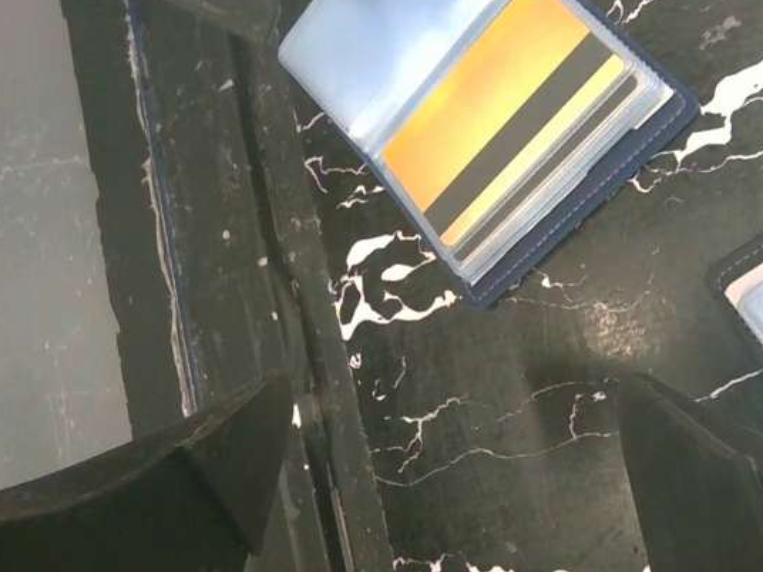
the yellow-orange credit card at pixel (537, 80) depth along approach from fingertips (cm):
11.4
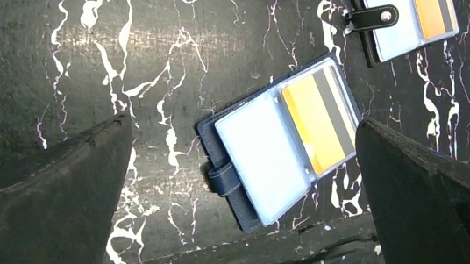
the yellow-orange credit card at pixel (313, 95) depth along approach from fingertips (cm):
12.9
